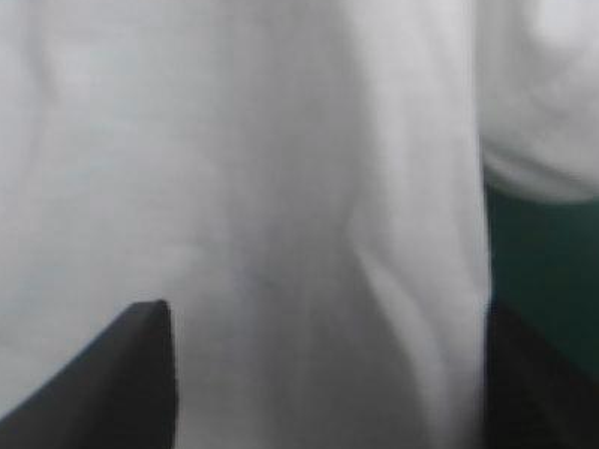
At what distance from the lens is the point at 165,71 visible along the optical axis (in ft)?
0.449

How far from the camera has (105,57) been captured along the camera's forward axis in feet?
0.452

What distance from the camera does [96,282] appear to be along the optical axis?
145 millimetres

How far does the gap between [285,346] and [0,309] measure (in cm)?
5.9

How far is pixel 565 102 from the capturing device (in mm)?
115

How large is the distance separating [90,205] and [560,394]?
91 mm

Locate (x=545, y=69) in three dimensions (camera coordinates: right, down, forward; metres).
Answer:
(0.039, -0.025, 0.116)

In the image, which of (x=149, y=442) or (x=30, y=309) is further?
(x=30, y=309)

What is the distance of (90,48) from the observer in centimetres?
13.8

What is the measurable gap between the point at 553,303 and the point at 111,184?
3.30 inches

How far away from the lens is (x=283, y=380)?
137 millimetres

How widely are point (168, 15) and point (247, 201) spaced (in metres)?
0.038

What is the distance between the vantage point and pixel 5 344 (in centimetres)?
15.2

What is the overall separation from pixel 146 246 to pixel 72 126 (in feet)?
0.087

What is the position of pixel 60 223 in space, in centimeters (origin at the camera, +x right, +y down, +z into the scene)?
(-4.6, 0.0, 14.4)

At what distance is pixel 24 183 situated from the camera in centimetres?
14.6

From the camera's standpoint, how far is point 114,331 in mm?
107

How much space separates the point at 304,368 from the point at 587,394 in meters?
0.055

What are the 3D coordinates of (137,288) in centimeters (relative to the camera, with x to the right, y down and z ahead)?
(-3.1, 1.2, 14.4)
